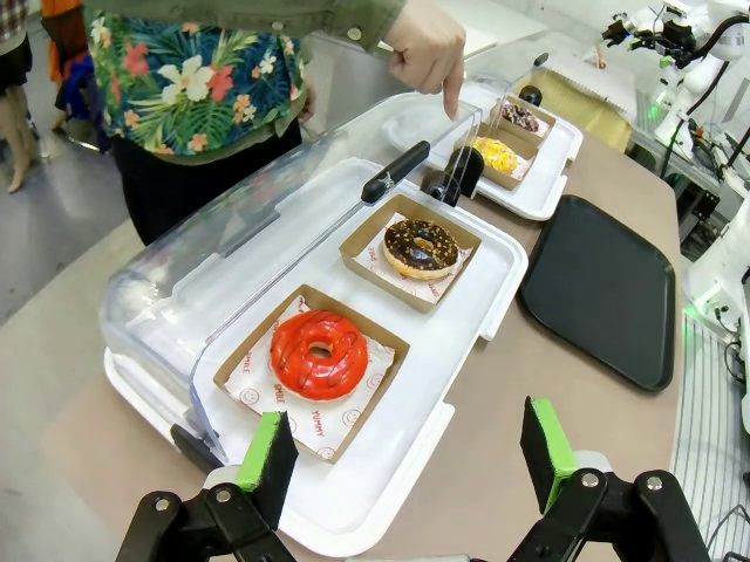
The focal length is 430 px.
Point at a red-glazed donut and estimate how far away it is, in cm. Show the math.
Location: (313, 377)
Opposite edges: (271, 355), (367, 355)
Size in the image = 367 - 271 = 96 px
Physical size ~ 9.1 cm
Depth = focal length * physical size / size in the image = 430 * 9.1 / 96 = 40.8 cm
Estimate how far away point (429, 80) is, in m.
0.352
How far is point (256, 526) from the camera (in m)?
0.079
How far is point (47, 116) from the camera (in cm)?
195.6
